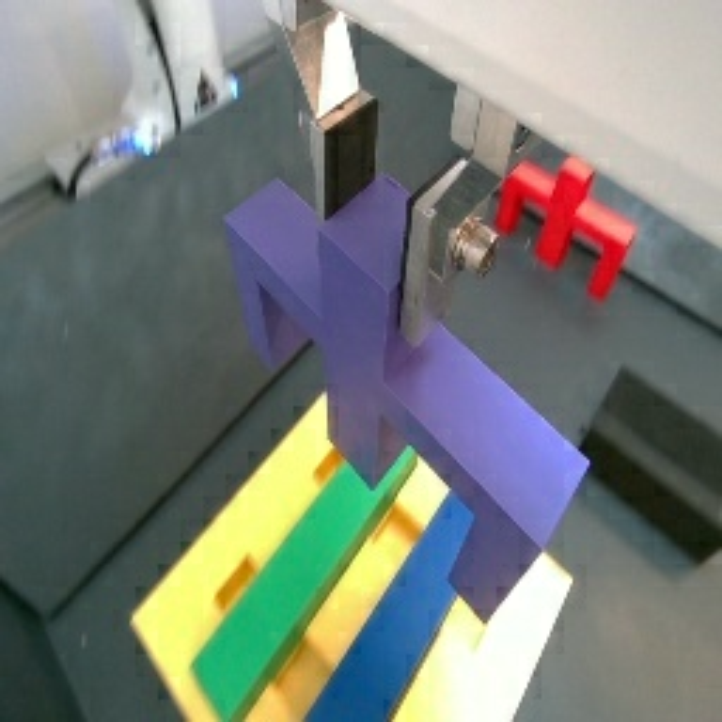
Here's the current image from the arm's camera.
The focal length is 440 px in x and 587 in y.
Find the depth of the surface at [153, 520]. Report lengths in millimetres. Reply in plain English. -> The camera sees the surface at [153, 520] at a depth of 407 mm.
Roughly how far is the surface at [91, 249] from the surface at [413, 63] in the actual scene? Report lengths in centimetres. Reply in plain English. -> The surface at [91, 249] and the surface at [413, 63] are 43.6 cm apart.
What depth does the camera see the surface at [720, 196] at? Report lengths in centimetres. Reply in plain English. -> The surface at [720, 196] sits 5.5 cm from the camera.
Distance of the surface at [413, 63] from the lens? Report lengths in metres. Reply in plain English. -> From the viewpoint of this photo, the surface at [413, 63] is 0.588 m away.
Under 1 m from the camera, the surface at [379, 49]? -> yes
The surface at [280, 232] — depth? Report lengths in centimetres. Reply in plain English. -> The camera sees the surface at [280, 232] at a depth of 19.6 cm.
